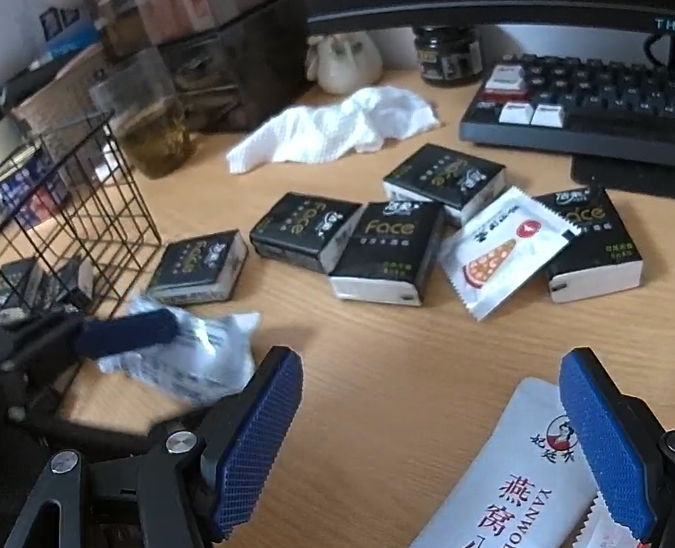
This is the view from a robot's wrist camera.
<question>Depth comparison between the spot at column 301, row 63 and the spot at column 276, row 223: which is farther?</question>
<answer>The spot at column 301, row 63</answer>
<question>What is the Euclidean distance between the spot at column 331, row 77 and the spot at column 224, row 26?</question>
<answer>0.13 m</answer>
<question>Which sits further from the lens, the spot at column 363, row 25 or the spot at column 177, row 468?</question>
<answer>The spot at column 363, row 25</answer>
